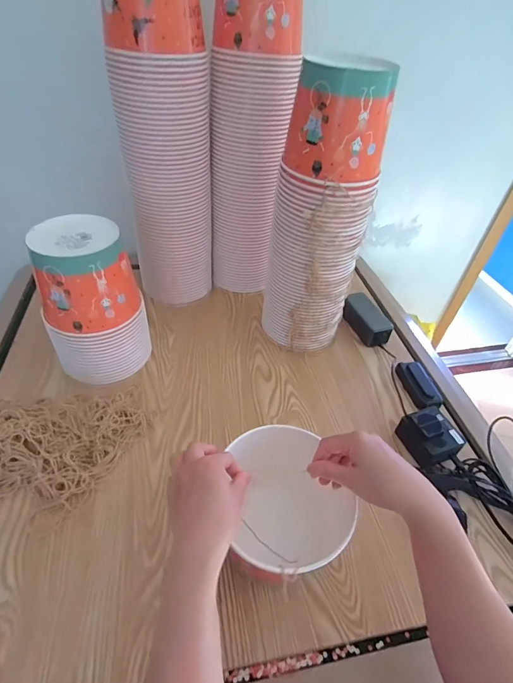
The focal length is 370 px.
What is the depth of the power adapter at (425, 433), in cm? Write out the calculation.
Opposite edges: (411, 413), (448, 460)
True span ≈ 9.9 cm
Span in the image = √((448 - 411)² + (460 - 413)²) = 60 px
Distance from the camera = focal length × true span / span in the image = 370 × 9.9 / 60 = 61.0 cm
